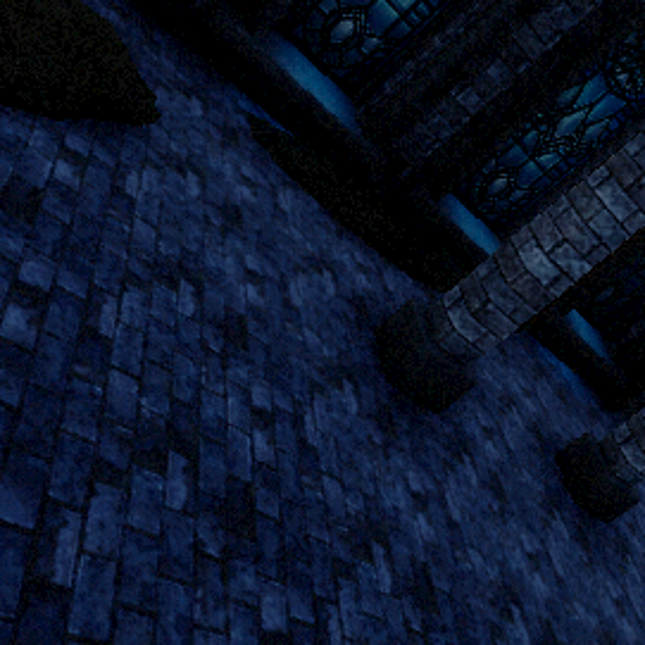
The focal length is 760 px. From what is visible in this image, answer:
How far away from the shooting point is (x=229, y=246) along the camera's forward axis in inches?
242

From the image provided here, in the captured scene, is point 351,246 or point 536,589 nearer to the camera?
point 536,589

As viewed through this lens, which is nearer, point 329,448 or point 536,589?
point 329,448

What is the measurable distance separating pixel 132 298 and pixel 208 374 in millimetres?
625

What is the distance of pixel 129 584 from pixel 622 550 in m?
6.52

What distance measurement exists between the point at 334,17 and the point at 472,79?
5.68 ft

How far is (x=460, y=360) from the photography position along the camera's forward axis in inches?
261

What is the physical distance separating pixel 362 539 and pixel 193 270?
215cm

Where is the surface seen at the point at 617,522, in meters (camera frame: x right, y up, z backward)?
(3.58, -2.42, -8.78)

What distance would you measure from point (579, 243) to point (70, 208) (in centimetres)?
370

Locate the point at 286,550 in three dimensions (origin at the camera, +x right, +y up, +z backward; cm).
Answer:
(-15, -123, -429)

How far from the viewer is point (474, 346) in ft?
21.4

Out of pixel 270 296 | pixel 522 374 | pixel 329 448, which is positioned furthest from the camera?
pixel 522 374

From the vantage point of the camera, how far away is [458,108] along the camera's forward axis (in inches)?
356

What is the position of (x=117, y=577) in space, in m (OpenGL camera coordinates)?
(-0.80, -1.05, -3.45)

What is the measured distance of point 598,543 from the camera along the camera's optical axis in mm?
7828

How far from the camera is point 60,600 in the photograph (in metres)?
3.21

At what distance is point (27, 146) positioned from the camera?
506 cm

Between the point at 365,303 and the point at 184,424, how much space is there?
3331 mm

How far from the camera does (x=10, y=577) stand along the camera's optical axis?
10.3 feet

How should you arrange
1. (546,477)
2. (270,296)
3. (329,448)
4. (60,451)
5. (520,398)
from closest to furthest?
(60,451) < (329,448) < (270,296) < (546,477) < (520,398)

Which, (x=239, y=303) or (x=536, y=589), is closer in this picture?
(x=239, y=303)

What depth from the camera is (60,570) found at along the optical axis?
330cm
